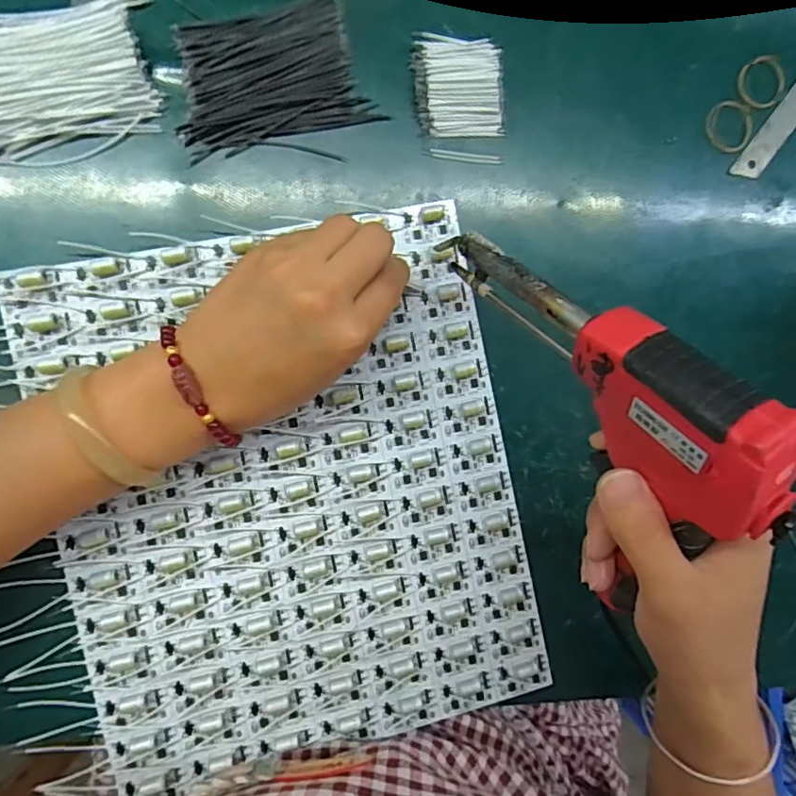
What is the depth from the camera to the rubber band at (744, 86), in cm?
34.6
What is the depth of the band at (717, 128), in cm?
34.5
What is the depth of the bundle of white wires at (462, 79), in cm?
31.3
